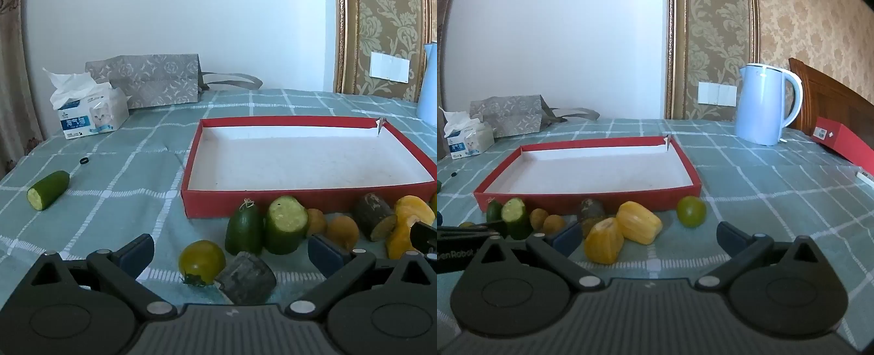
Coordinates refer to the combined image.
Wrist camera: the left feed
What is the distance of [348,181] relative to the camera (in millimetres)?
271

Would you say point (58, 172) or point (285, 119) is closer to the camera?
point (58, 172)

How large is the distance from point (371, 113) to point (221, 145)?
0.393 metres

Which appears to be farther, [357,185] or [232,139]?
[232,139]

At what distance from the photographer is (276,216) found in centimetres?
18.6

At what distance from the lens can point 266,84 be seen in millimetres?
805

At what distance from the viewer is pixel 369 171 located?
285mm

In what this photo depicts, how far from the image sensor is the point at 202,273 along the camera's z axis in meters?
0.160

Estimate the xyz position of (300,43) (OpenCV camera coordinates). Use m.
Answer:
(0.276, -0.463, 0.713)

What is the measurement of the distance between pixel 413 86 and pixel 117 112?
963mm

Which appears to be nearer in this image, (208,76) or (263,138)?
(263,138)

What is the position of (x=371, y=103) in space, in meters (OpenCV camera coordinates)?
(0.421, -0.208, 0.561)

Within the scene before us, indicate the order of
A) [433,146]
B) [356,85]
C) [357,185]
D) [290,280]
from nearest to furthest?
[290,280] → [357,185] → [433,146] → [356,85]

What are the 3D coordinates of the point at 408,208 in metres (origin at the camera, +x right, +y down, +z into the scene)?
(0.181, 0.030, 0.182)

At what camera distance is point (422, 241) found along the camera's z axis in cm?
11.8

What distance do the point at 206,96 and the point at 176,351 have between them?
0.614 m

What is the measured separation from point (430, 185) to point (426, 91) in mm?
448

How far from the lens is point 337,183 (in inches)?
10.58

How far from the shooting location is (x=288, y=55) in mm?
742

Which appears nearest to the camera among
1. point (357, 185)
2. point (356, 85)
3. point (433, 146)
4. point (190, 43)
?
point (357, 185)

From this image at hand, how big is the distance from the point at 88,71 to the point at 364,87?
0.839m

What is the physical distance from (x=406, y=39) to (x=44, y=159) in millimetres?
1095

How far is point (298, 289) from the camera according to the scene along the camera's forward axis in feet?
0.531
